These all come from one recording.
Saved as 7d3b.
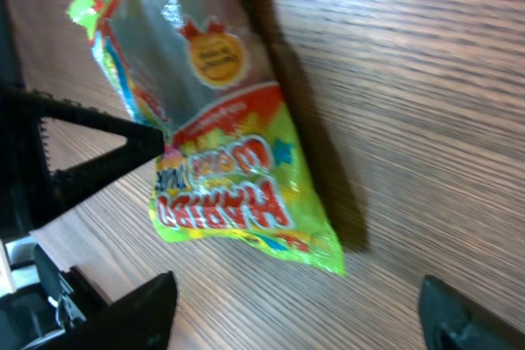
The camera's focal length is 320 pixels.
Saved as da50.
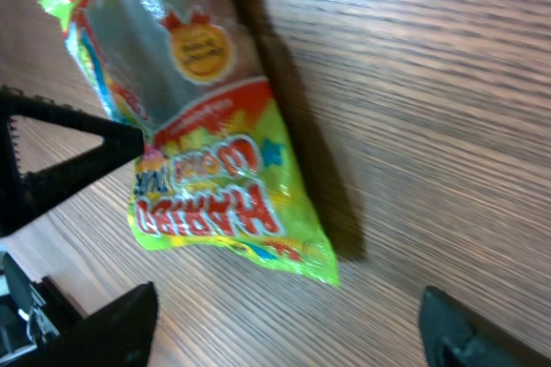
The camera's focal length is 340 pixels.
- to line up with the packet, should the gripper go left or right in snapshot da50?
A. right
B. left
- B. left
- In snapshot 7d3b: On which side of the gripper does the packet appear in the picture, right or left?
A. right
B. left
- B. left
